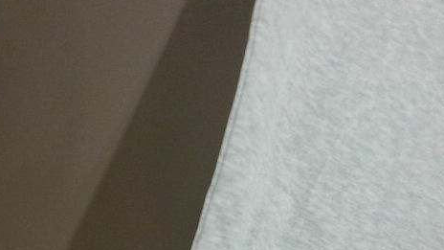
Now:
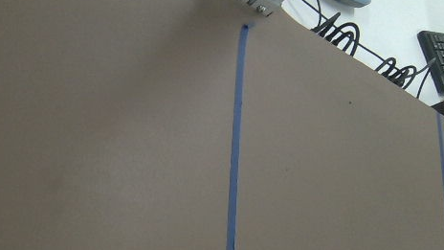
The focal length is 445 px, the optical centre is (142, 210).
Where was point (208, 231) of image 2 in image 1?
out of view
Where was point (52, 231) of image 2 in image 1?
out of view
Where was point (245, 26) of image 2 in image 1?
out of view
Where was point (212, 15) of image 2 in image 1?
out of view
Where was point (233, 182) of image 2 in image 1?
out of view
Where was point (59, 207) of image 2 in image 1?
out of view
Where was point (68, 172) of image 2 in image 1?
out of view
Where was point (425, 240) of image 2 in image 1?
out of view
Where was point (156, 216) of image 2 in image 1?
out of view
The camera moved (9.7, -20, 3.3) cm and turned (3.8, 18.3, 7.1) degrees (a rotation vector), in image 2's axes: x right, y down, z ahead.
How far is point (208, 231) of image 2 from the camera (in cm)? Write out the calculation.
In image 1: out of view, so can't triangulate
Depth by eye ≈ 37.0 cm
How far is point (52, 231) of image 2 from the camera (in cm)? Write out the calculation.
In image 1: out of view, so can't triangulate
Depth by eye ≈ 30.3 cm
